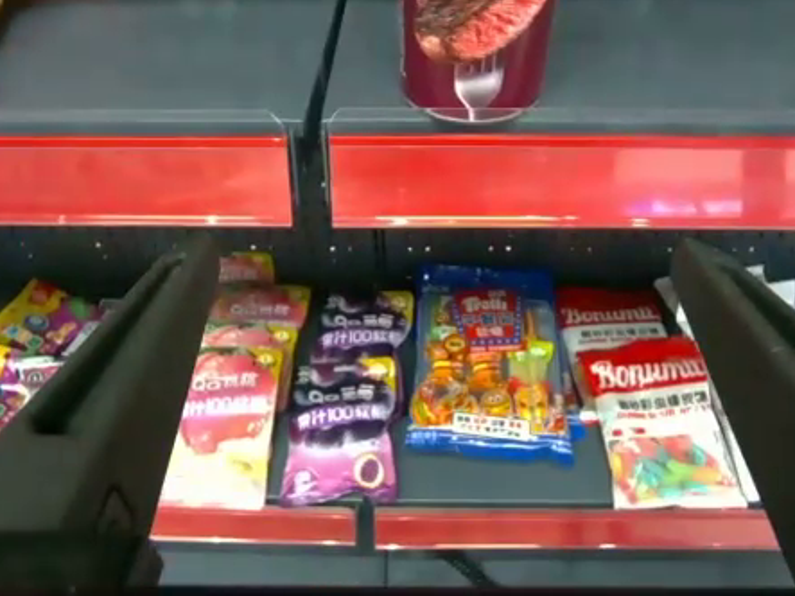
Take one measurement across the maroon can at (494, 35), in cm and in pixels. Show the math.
Physical size ≈ 6.1 cm
Edge pixels: (402, 35), (550, 35)
Apparent size = 550 − 402 = 148 px
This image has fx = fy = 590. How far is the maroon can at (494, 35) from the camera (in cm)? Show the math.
Depth = focal length × physical size / apparent size = 590 × 6.1 / 148 = 24.3 cm
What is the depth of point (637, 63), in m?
0.292
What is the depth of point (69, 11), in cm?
36.0
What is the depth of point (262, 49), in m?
0.313
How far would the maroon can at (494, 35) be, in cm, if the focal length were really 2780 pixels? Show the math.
Depth = focal length × physical size / apparent size = 2780 × 6.1 / 148 = 114.6 cm
